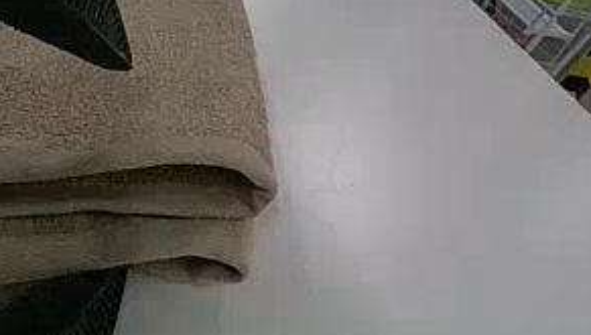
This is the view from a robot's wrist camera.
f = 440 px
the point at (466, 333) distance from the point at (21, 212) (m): 0.208
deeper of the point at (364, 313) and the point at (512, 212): point at (512, 212)
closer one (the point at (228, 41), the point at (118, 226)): point at (118, 226)
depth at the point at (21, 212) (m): 0.186
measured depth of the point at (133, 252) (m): 0.189
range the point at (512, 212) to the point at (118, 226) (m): 0.243
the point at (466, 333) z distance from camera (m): 0.210
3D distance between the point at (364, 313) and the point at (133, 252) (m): 0.106
